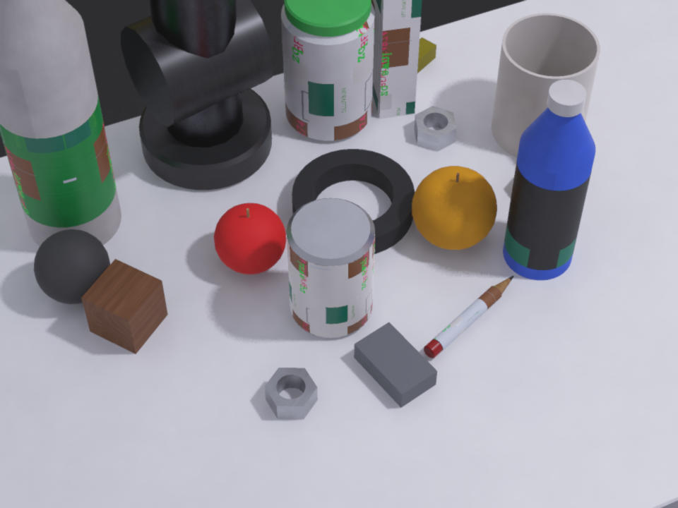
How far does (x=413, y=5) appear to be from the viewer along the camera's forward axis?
120.5cm

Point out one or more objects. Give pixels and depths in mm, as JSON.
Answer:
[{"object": "nut", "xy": [436, 121], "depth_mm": 1297}, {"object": "mug", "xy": [543, 56], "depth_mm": 1283}]

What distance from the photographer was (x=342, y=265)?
1058mm

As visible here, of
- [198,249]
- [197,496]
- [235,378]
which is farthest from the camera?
[198,249]

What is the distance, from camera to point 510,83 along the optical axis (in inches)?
47.98

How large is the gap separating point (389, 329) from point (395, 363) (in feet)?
0.119

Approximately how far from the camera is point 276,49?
2.266m

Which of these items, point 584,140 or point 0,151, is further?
point 0,151

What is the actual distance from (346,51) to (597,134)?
0.921 ft

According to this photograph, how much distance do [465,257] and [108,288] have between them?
32.8 centimetres

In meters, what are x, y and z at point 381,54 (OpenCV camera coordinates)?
(0.041, -0.192, 1.245)

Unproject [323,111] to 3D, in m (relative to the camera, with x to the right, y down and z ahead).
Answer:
(-0.015, -0.139, 1.252)

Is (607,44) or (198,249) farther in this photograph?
(607,44)

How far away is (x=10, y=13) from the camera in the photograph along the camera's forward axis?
1.001m

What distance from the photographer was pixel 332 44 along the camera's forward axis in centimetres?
118.7

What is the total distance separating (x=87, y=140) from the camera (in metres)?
1.106

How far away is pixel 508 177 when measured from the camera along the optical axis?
1.261 metres

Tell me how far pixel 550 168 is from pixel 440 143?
0.224m
